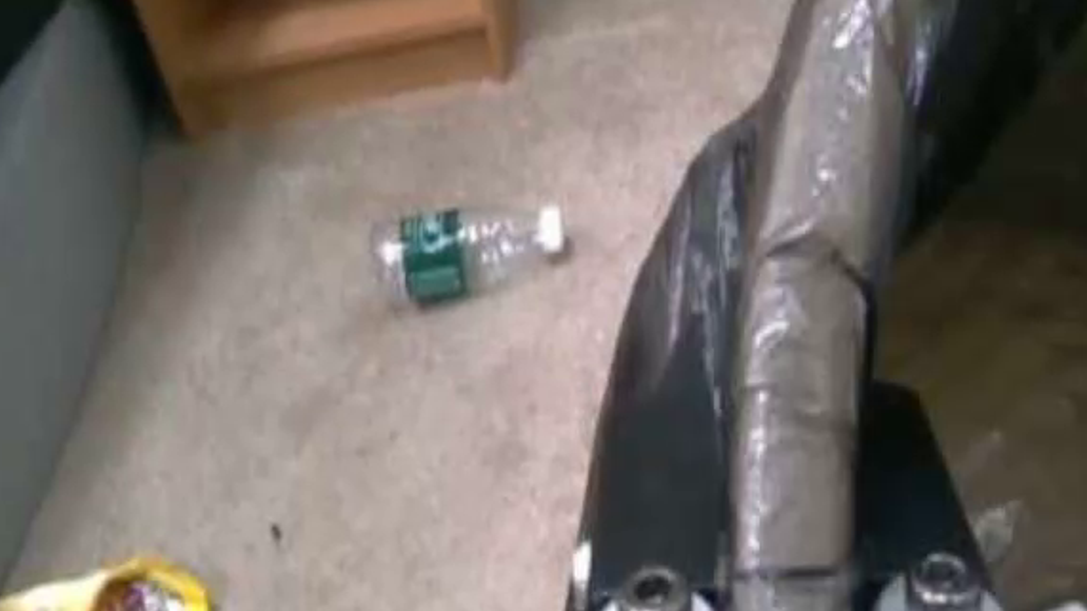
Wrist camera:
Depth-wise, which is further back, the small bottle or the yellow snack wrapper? Farther: the small bottle
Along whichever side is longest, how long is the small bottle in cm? Looks like 17.0 cm.
